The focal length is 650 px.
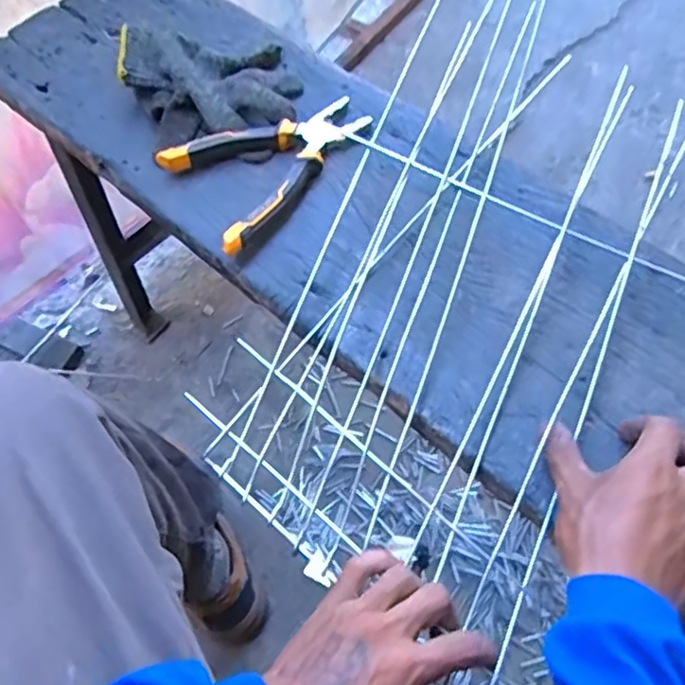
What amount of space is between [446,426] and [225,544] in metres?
0.371

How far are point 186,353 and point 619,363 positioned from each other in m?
0.676

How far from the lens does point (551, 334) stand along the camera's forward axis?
504 millimetres

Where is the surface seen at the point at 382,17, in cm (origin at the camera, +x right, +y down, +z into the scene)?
(7.9, -63.7, 126.8)

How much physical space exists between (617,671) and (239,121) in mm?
534

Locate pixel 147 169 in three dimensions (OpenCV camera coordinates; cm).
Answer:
(-18.4, -16.3, 61.1)

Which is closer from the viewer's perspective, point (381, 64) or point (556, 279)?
point (556, 279)

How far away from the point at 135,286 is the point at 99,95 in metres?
0.334

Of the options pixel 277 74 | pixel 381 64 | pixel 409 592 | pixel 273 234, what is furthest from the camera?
pixel 381 64

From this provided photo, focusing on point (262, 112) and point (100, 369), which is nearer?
point (262, 112)

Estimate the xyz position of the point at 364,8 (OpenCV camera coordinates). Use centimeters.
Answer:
(4.4, -66.5, 128.7)

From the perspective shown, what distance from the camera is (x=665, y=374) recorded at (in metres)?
0.486

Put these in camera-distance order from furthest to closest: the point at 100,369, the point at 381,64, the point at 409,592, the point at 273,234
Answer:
the point at 381,64, the point at 100,369, the point at 273,234, the point at 409,592

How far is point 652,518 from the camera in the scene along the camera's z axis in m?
0.358

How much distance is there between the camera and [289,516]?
0.859 metres

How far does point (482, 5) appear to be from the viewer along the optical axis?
4.283ft

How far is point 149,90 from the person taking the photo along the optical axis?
0.623 meters

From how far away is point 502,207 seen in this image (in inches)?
22.13

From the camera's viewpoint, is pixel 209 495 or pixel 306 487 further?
pixel 306 487

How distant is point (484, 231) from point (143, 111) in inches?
14.00

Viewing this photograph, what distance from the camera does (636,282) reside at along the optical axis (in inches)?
20.42

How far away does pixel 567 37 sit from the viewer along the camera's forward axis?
1224 millimetres

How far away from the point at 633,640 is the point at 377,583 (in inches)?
6.37
